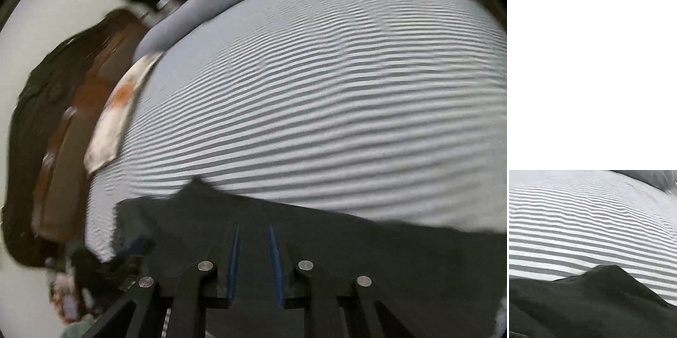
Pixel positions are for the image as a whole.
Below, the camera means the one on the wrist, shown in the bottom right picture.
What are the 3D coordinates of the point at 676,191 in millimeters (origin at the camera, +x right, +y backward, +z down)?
(1143, -2073, -874)

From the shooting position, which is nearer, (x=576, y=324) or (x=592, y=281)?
(x=576, y=324)

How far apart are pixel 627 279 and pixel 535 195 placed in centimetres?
28.2

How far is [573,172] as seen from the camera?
624 millimetres

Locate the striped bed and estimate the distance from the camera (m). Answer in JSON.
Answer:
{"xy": [542, 224], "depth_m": 0.283}

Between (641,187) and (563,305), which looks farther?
(641,187)

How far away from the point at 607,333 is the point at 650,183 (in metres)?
1.107

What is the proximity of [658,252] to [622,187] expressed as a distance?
0.406 meters

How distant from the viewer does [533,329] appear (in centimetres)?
12.6

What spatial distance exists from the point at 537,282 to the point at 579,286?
0.045 metres

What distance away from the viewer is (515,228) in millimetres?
255

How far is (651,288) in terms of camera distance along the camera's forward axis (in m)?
0.260

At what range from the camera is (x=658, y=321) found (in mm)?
191

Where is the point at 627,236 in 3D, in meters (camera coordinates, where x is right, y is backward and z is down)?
(0.070, -0.352, -0.037)

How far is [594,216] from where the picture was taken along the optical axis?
36.8cm

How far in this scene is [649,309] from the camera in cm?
19.7

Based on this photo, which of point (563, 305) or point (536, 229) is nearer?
point (563, 305)

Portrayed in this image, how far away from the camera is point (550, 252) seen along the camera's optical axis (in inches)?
9.34
